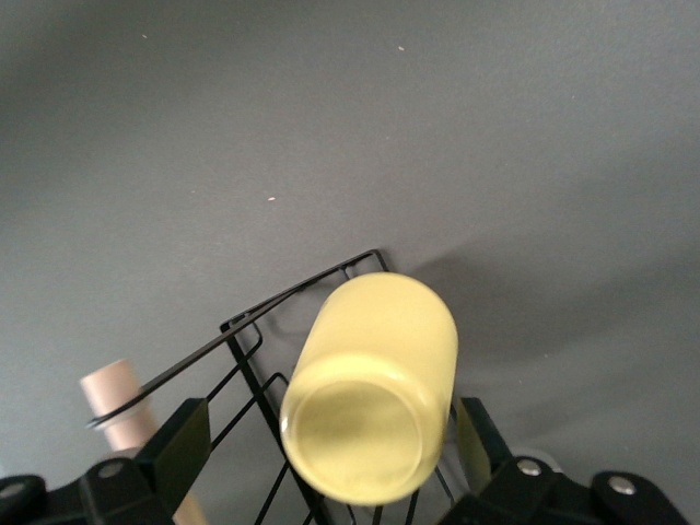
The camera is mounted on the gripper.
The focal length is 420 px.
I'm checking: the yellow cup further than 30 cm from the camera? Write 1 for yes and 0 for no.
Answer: 0
